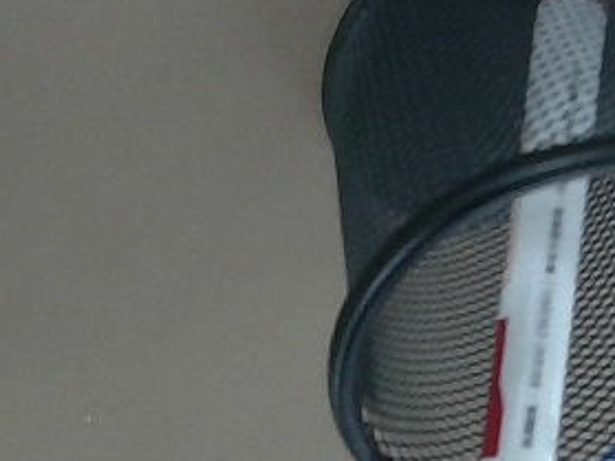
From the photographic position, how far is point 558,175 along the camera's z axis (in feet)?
0.53

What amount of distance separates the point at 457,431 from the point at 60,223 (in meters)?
0.12

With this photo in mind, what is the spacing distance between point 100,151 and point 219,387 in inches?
3.64

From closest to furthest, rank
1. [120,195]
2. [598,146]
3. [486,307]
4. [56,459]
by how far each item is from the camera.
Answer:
[598,146]
[486,307]
[120,195]
[56,459]

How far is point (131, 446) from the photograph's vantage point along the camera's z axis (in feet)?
1.12

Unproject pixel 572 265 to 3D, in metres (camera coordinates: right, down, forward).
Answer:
(0.045, 0.006, 0.171)

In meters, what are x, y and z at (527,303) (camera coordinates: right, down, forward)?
(0.037, 0.012, 0.170)

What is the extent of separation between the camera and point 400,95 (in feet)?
0.68

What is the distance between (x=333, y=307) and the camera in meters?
0.31

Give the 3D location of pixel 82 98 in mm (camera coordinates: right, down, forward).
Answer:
(-54, -32, 262)

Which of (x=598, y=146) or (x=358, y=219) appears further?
(x=358, y=219)

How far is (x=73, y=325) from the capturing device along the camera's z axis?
0.31 m

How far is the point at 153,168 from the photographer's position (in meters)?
0.28

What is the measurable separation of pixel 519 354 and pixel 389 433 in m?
0.05

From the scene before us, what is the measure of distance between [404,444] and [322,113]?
90mm

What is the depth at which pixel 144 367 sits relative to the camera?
0.32m

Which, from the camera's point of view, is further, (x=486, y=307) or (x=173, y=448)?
(x=173, y=448)

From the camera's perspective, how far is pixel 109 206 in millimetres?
283

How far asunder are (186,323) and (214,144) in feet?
0.21

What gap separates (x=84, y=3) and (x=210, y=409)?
141 millimetres

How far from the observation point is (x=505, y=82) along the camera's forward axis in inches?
7.60

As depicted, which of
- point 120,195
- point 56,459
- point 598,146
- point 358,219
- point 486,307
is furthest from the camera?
point 56,459
